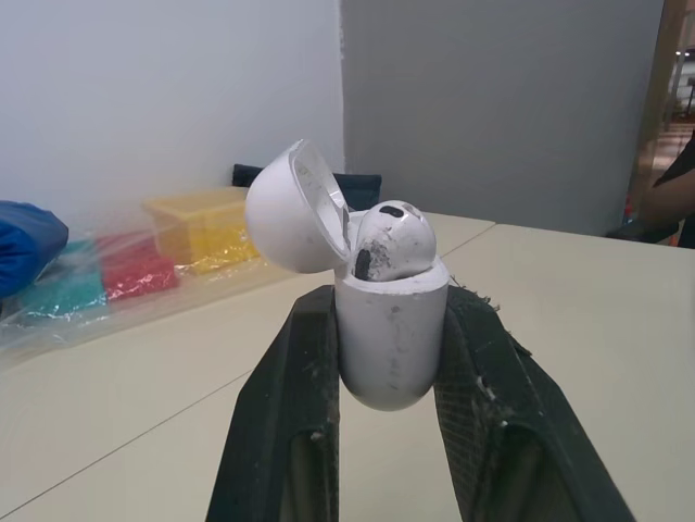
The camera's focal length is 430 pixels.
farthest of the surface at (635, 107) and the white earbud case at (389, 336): surface at (635, 107)
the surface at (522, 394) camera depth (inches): 2.4
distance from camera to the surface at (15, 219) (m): 0.391
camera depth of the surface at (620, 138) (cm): 80.3
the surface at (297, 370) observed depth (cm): 6.4
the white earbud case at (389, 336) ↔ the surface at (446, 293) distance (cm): 1.3
